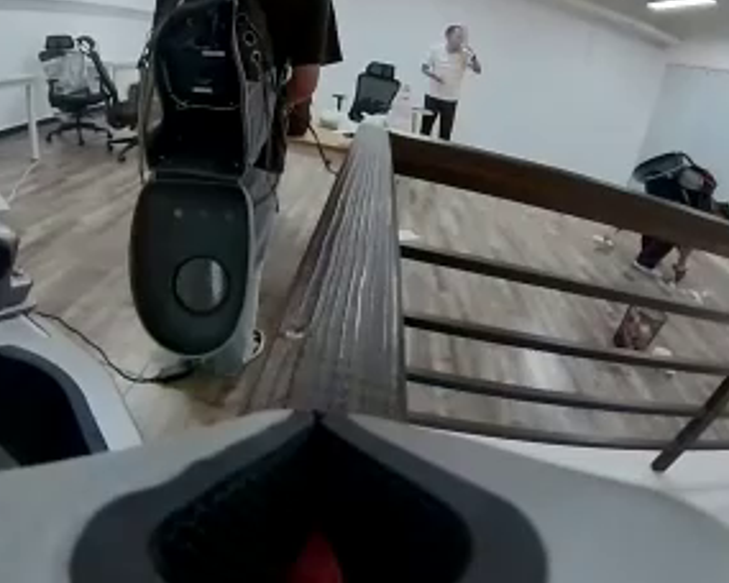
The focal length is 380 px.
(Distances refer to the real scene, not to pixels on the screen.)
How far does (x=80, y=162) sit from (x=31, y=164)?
40.4 cm

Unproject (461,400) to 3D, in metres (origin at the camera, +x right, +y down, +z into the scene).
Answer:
(0.379, 0.425, 1.515)

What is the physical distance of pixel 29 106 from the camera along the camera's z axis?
7.123 feet

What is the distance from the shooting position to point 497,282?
2.32 m

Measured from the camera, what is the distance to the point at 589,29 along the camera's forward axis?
450.6 cm

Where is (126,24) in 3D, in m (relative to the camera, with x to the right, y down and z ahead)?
(-2.966, -3.311, 3.607)

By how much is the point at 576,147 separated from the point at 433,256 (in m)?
5.86

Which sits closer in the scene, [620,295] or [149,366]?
[620,295]

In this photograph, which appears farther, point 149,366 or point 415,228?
point 415,228

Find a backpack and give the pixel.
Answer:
[244,14]

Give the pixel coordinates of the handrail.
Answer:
(359, 269)

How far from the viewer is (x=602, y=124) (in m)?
5.12

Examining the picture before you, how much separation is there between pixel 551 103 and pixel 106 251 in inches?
229.73

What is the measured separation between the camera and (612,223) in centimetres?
71.8

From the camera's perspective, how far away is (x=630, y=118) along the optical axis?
16.529 ft

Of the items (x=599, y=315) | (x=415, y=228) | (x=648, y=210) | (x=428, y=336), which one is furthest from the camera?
(x=415, y=228)

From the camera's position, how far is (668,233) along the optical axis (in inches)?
28.50

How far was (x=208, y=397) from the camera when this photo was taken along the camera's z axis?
1222 millimetres

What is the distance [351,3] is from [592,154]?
13.811ft
